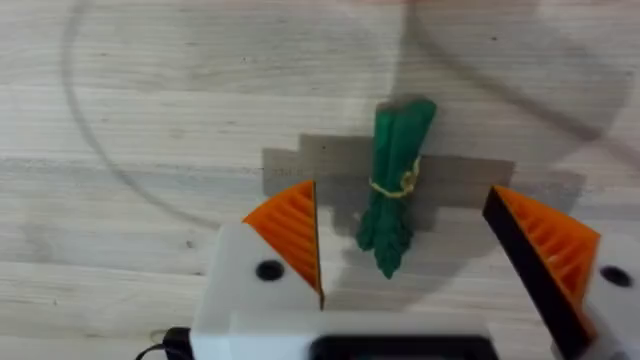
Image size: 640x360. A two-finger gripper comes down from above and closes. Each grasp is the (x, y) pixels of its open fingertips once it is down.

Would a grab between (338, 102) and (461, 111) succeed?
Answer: No

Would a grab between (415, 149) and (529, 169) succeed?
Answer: No

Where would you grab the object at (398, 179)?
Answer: [[349, 179], [427, 188]]

